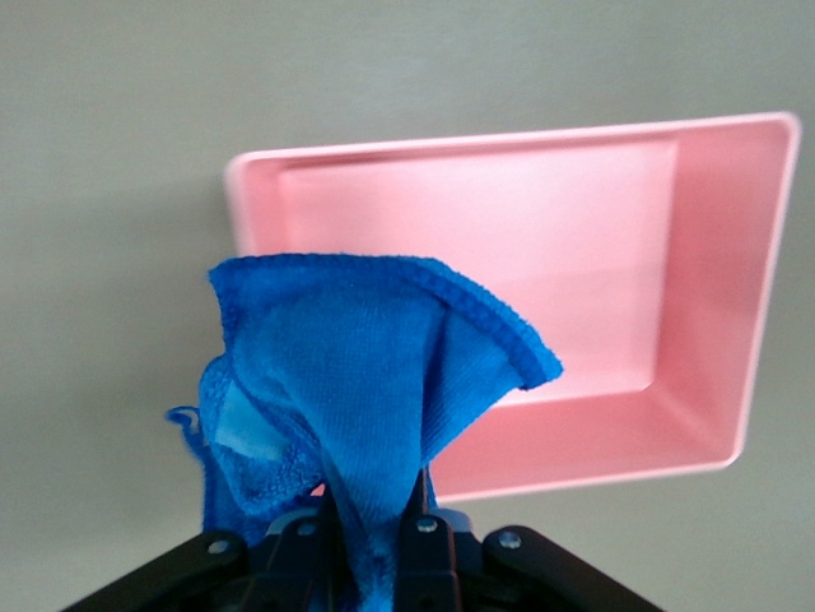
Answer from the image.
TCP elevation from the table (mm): 238
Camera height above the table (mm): 373
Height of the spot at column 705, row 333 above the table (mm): 53
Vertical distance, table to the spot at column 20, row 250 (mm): 0
